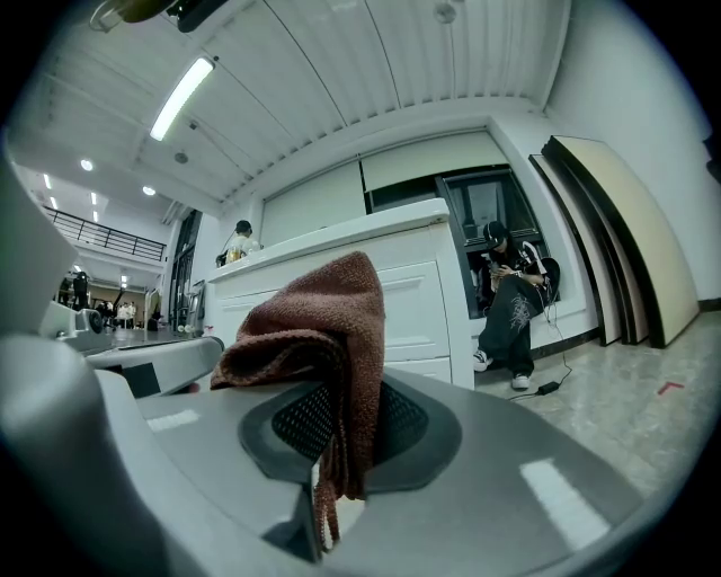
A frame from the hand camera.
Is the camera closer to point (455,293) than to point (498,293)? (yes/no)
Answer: Yes
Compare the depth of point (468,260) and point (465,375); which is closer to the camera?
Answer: Point (465,375)
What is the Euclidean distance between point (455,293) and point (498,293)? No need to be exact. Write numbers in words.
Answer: Seventy-nine centimetres
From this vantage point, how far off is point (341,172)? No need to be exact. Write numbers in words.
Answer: Two hundred thirteen centimetres
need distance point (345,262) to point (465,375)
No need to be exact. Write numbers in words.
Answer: Forty-one centimetres
